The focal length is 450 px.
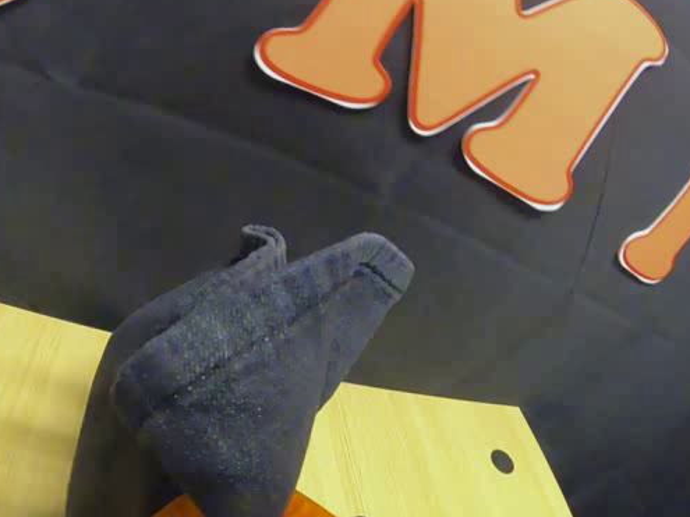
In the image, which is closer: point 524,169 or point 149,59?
point 149,59

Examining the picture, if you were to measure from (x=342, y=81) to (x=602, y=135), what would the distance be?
30.3 centimetres

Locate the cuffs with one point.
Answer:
(237, 395)

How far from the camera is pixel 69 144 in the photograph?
35.5cm

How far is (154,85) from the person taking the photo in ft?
1.116

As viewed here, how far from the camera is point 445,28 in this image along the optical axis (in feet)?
1.126

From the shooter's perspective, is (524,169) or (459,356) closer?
(524,169)

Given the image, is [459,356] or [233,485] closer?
[233,485]

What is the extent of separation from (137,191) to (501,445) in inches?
27.43

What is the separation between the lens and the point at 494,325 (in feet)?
1.977

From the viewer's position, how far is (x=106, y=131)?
0.356m

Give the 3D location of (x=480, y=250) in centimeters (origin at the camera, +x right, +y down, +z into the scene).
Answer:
(16.1, -1.3, 51.2)

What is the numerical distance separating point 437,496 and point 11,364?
561 millimetres

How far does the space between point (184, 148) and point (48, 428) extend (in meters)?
0.338

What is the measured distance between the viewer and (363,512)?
440 mm

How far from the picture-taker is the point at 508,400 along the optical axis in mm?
722

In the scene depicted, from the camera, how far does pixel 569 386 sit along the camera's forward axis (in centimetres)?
67.7

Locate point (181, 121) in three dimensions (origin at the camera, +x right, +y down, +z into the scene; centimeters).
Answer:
(-14.0, -14.3, 36.6)
